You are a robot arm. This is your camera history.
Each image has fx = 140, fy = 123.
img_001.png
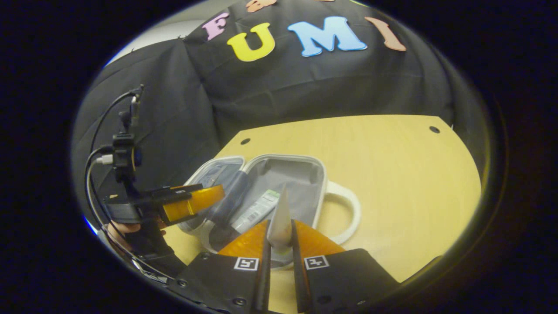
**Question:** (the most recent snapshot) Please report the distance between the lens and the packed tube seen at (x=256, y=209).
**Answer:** 299 mm

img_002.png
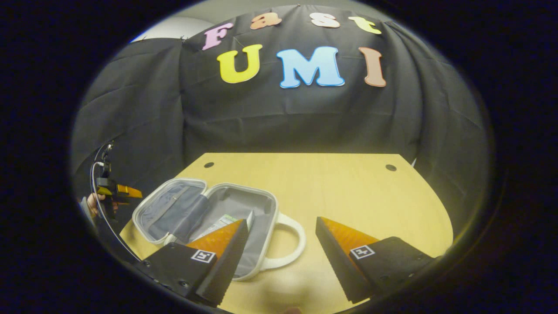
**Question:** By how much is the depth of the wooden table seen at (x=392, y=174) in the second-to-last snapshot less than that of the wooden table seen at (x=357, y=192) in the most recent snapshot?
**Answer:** 126 mm

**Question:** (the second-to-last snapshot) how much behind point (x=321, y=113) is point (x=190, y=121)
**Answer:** 185 mm

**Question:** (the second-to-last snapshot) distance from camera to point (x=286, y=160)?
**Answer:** 372 mm

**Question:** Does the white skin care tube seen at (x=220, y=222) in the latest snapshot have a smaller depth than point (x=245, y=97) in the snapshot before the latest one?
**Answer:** yes

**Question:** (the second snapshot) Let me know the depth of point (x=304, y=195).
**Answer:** 427 mm

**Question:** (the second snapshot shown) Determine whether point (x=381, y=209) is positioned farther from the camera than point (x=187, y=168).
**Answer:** no

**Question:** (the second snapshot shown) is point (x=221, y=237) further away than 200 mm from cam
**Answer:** no

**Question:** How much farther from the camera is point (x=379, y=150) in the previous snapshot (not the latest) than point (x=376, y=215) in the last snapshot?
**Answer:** 53 mm

